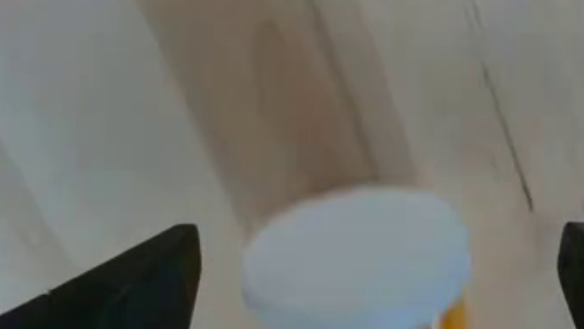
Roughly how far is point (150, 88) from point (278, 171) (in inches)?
1.31

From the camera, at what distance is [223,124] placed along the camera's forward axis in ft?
0.410

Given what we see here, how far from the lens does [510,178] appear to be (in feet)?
0.411

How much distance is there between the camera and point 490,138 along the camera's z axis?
122 millimetres

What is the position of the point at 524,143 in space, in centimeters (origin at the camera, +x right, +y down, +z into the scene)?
(5.2, -0.5, 12.2)

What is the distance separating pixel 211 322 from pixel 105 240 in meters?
0.033

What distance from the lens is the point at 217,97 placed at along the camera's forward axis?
0.402 feet

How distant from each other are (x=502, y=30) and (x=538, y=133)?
2.5cm

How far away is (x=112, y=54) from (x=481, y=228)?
0.301 feet

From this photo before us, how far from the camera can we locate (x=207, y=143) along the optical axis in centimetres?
12.7

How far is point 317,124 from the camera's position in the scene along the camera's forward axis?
0.123m

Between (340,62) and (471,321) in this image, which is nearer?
(340,62)

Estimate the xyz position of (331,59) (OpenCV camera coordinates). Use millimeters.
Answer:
(9, -22, 118)

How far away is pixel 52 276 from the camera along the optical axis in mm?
142

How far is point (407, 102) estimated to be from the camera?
0.120 m

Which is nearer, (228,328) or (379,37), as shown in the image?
(379,37)

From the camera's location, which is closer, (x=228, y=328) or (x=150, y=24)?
(x=150, y=24)

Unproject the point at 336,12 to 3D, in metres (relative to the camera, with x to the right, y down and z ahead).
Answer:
(0.009, -0.031, 0.114)

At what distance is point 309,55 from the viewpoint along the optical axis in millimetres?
118

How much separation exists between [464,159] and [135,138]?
7.4cm

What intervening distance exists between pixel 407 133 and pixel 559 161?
0.116 ft
